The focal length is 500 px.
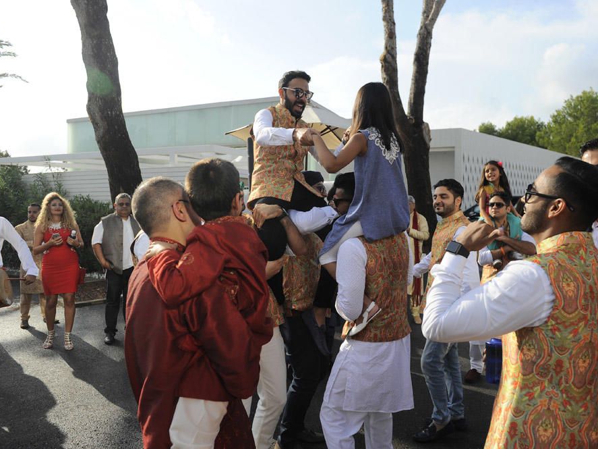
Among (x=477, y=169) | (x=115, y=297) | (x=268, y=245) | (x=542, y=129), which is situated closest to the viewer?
(x=268, y=245)

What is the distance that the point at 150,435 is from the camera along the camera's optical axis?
2065 mm

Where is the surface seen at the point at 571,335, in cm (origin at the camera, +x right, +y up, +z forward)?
(94, -38, 172)

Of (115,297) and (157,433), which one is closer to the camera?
(157,433)

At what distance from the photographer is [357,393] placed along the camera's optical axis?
2983mm

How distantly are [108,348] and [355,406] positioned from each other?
17.3ft

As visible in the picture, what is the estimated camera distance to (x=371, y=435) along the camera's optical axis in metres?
3.15

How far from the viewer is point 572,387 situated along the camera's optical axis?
172 centimetres

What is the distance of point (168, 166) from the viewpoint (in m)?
14.0

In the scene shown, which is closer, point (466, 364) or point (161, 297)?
point (161, 297)

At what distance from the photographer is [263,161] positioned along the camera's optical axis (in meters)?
3.40

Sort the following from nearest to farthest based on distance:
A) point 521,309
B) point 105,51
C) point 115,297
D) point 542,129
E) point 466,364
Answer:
point 521,309
point 466,364
point 115,297
point 105,51
point 542,129

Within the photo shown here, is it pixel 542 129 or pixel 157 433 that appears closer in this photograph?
pixel 157 433

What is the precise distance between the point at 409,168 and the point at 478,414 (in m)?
8.73

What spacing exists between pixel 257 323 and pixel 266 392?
4.44 ft

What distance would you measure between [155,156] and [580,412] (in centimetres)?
1863

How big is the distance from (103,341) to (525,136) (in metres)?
60.6

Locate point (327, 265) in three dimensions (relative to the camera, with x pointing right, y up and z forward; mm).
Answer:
(180, -261, 3194)

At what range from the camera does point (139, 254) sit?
231 inches

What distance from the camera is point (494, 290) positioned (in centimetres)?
175

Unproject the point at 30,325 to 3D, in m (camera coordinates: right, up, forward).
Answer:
(-4.54, -1.70, 8.63)

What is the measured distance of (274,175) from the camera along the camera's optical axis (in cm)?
337

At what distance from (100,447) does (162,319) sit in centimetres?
282
